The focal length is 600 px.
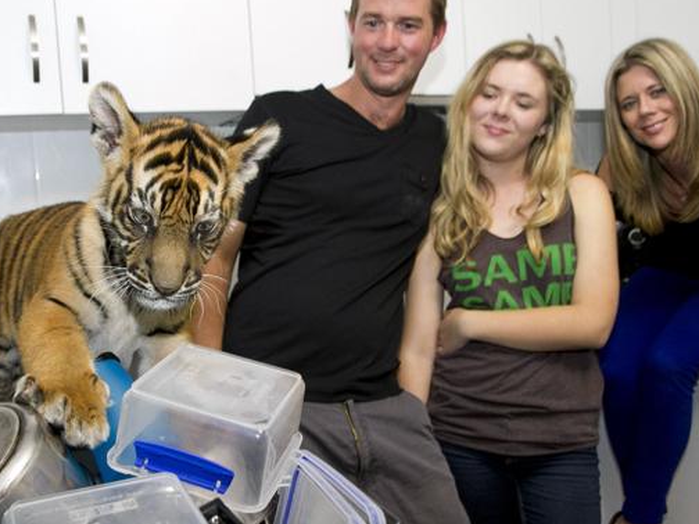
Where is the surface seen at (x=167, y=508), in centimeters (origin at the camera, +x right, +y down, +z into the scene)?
(-17, 24, 58)

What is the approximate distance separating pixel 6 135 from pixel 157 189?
5.32 ft

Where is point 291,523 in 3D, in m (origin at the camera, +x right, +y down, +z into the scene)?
(-0.07, 0.31, 0.70)

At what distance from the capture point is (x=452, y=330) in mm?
1275

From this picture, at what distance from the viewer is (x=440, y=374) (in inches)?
53.0

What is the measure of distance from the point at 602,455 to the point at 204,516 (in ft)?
5.49

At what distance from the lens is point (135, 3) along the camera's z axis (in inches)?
70.4

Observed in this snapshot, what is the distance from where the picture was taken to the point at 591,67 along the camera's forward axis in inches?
93.7

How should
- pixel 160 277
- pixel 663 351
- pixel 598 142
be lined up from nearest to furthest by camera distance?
pixel 160 277
pixel 663 351
pixel 598 142

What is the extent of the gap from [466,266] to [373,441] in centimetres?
41

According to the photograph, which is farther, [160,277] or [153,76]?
[153,76]

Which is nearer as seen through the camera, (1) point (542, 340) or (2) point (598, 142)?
(1) point (542, 340)

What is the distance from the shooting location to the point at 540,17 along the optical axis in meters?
2.31

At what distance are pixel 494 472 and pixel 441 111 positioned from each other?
1.61m

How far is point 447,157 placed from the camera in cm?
134

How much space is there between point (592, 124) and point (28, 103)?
2429mm

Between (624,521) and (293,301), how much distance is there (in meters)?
1.22

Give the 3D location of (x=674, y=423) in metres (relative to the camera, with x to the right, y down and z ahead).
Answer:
(0.86, 0.42, 1.54)

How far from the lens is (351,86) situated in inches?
53.5

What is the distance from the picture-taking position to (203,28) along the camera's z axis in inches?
73.3

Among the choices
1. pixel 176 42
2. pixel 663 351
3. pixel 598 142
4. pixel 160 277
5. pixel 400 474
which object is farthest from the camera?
pixel 598 142

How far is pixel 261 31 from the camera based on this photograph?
6.33ft

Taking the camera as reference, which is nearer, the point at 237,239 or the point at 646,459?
the point at 237,239
